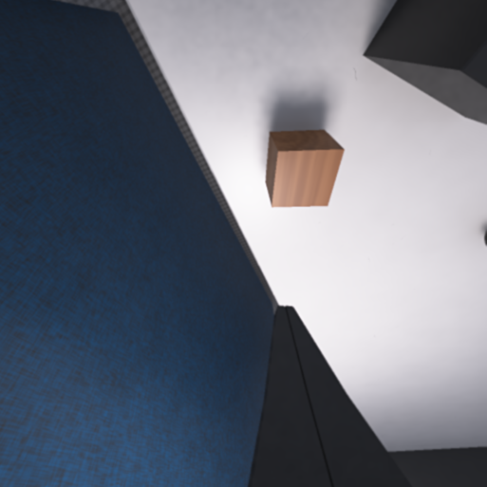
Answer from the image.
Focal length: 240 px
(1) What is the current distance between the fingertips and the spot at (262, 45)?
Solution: 172 millimetres.
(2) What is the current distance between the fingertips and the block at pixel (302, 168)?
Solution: 103 millimetres.
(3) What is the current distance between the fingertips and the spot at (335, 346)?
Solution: 390 millimetres.
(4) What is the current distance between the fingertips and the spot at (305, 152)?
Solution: 108 millimetres.
